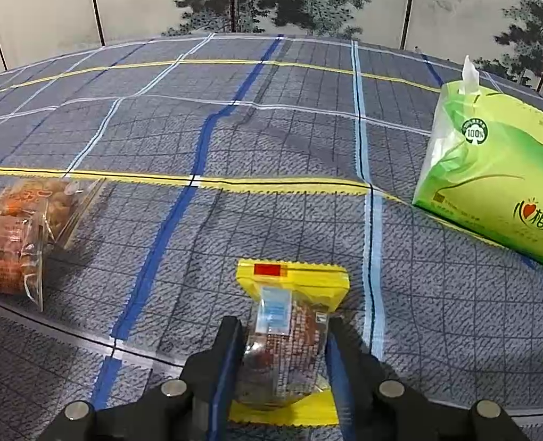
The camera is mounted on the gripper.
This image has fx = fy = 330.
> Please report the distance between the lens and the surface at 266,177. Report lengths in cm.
18.8
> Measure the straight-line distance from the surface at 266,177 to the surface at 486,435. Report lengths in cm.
16.5
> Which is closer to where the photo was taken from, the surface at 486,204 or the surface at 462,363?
surface at 462,363
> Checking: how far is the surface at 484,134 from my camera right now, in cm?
14.2
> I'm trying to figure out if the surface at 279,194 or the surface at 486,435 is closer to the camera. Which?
surface at 486,435
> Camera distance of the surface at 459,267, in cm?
13.7
